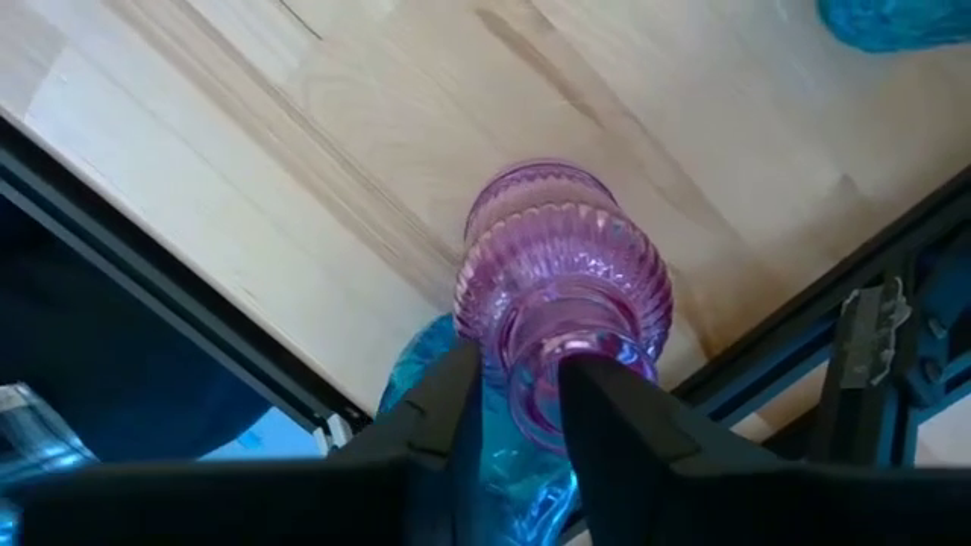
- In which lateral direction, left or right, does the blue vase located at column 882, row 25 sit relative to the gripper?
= right
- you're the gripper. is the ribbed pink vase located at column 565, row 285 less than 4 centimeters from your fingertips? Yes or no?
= Yes.
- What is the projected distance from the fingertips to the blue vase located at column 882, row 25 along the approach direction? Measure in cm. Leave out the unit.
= 9.8
